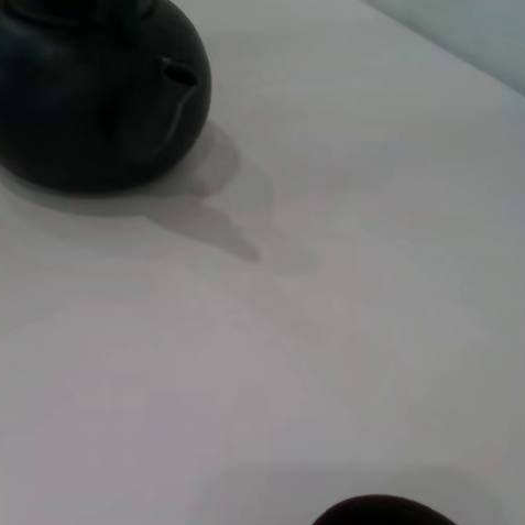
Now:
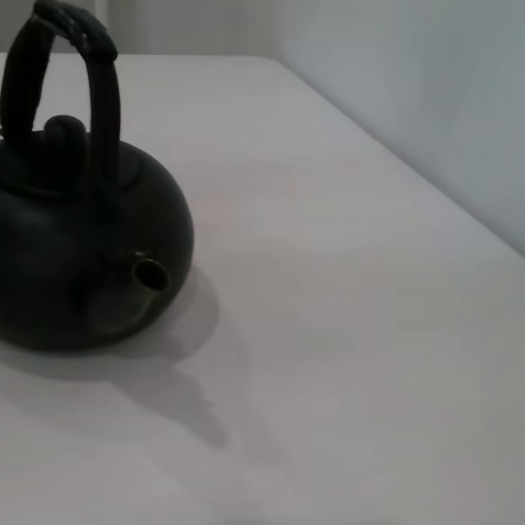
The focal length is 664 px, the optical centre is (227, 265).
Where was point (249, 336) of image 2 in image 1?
[271, 175]
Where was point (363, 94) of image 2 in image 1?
out of view
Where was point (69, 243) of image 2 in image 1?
[93, 68]
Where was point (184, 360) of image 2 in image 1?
[210, 196]
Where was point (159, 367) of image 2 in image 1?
[187, 203]
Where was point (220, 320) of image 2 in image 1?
[242, 164]
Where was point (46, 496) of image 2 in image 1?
[95, 303]
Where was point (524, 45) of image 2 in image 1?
out of view
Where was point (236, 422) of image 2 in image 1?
[266, 241]
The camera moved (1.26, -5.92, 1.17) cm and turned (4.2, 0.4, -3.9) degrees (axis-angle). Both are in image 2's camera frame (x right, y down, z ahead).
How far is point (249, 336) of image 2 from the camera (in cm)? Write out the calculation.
Match in image 1: (271, 175)
Lens distortion: small
With the camera's turn undone = (271, 175) rotated by (-4.2, -0.4, 3.9) degrees = (270, 227)
Shift in y = 227 - 336 = -109 px
Pixels from centre = 227 - 265 = -38 px
Depth = (focal length * move down - pixels from centre * move ahead) / shift = (664 * (-5.92) - (-38) * 1.17) / (-109) = (-3930.88 - (-44.46)) / (-109) = -3886.42 / (-109) = 35.7 cm
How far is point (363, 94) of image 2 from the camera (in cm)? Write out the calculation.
Match in image 1: out of view, so can't triangulate
Depth: about 61.4 cm
